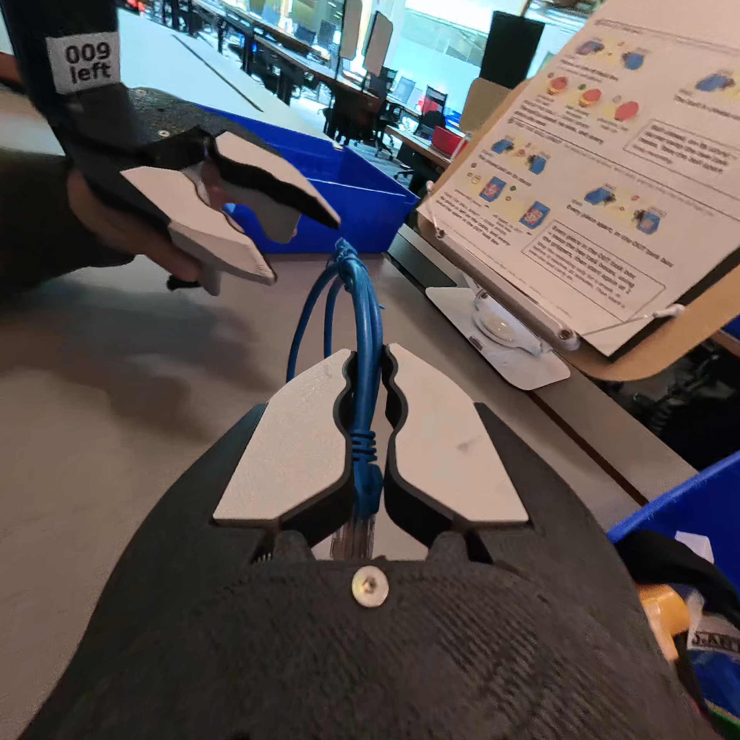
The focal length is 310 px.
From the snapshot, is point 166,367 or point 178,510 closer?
point 178,510

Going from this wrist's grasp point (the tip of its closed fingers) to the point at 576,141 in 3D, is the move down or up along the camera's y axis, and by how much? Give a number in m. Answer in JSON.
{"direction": "up", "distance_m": 0.242}

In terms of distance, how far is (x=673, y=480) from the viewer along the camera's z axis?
386 mm

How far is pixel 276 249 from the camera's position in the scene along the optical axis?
1.366ft

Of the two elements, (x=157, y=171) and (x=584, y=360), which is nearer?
(x=157, y=171)

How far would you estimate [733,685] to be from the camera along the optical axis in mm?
199

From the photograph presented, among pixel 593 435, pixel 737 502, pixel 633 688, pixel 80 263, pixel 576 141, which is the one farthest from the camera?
pixel 593 435

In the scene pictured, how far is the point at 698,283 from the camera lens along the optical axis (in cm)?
27.8

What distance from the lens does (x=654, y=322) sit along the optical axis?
288 mm

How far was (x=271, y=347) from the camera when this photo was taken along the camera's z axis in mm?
301

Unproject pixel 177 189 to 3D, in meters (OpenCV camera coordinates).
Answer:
(-0.104, -0.098, 0.168)

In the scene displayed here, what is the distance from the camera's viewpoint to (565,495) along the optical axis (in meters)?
0.068

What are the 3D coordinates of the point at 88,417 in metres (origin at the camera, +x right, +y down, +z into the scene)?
(-0.181, 0.030, 0.200)

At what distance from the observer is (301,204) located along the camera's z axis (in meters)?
0.204

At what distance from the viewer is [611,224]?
314 mm

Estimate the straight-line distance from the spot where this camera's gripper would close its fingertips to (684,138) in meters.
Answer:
0.397

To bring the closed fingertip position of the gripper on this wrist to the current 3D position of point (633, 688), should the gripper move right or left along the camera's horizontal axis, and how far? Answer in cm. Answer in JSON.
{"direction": "right", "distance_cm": 3.4}

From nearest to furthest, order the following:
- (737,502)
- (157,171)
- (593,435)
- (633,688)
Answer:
(633,688)
(157,171)
(737,502)
(593,435)

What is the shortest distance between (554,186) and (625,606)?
1.358 ft

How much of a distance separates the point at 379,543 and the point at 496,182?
0.410m

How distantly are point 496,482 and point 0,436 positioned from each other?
26.1cm

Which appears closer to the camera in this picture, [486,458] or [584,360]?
[486,458]

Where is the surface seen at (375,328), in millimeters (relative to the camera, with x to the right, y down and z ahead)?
(2, -17, 131)

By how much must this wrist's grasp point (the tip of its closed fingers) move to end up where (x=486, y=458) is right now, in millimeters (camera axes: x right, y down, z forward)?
(28, 30, -68)

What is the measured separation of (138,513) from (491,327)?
0.465 metres

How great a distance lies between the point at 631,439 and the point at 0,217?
0.661 metres

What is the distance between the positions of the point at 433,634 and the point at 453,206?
440 millimetres
